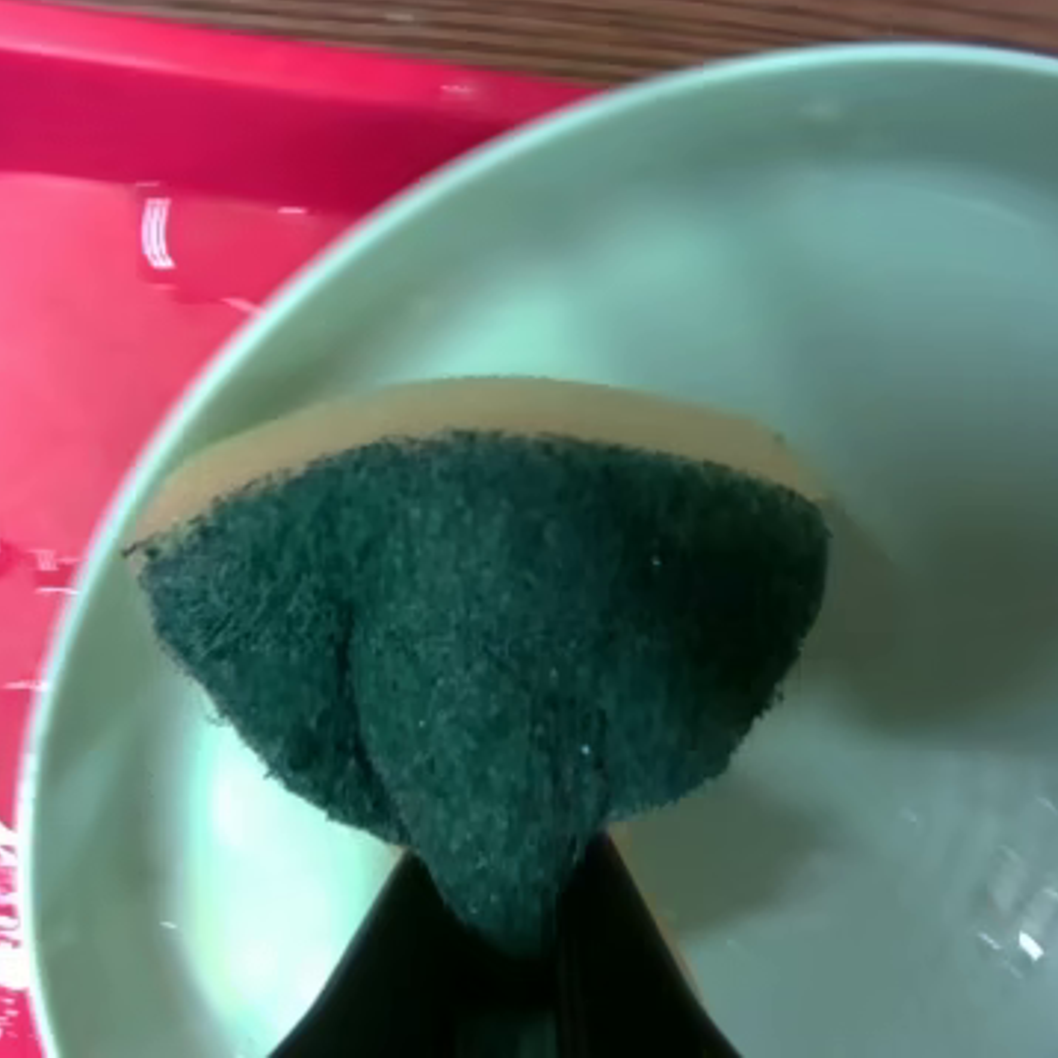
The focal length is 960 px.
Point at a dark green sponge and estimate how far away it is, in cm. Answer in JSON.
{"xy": [486, 619], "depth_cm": 7.2}
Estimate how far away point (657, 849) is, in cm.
13.2
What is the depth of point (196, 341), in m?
0.117
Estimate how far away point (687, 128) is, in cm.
9.4
